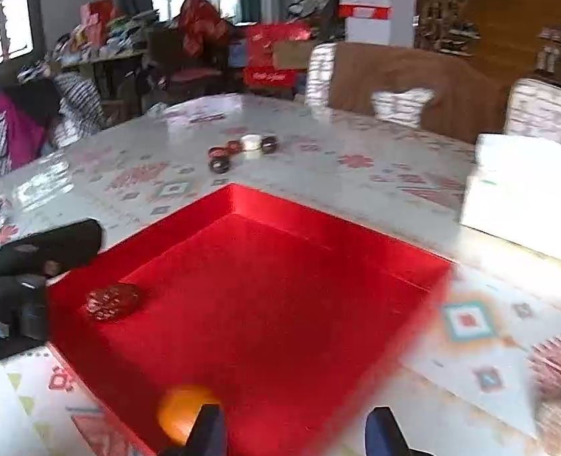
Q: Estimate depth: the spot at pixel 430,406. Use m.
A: The camera is 0.216 m from the spot at pixel 430,406.
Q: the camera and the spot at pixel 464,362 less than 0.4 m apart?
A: yes
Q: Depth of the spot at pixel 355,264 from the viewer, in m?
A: 0.334 m, roughly.
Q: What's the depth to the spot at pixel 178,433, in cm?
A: About 18.2 cm from the camera.
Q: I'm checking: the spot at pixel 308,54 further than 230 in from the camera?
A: no
